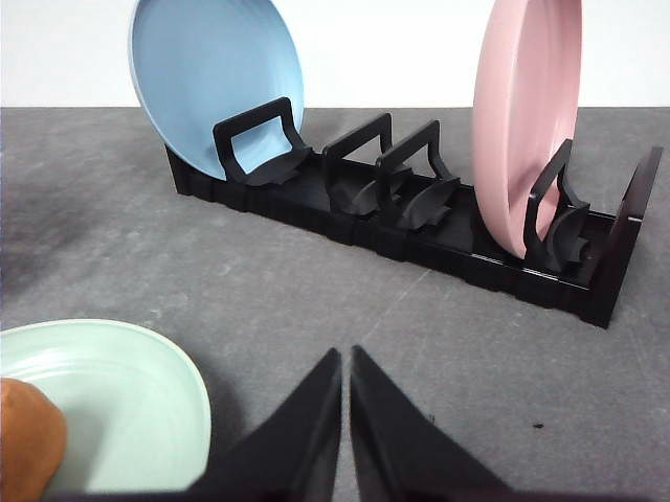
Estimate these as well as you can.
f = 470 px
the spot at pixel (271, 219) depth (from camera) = 0.433 m
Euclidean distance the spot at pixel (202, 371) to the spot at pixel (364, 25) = 0.543 m
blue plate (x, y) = (215, 78)
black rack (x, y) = (419, 224)
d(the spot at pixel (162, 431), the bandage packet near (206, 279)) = Not in view
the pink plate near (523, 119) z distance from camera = 0.365 m
